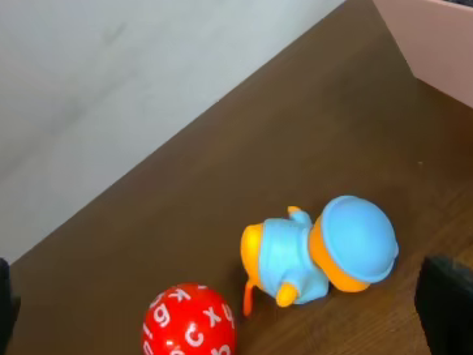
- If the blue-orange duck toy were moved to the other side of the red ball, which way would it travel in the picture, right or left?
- left
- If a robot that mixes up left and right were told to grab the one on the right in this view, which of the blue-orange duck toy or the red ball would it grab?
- the red ball
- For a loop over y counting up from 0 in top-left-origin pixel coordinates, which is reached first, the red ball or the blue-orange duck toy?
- the blue-orange duck toy
